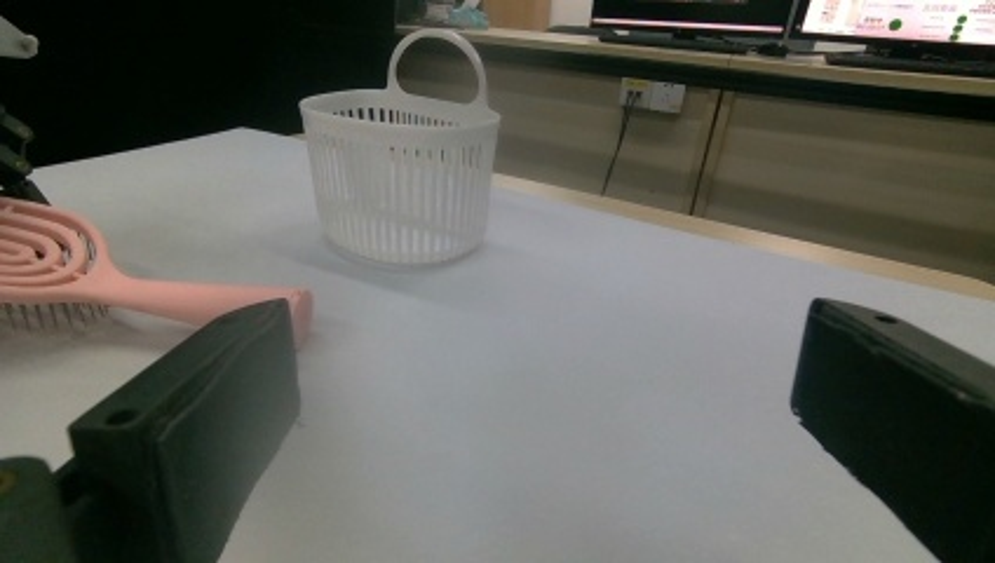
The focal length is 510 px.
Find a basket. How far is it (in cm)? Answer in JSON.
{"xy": [402, 146], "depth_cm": 29.8}
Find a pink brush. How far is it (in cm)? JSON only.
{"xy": [57, 266], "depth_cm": 25.1}
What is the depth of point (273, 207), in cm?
42.5
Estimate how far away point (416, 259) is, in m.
0.34
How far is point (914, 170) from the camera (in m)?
1.23
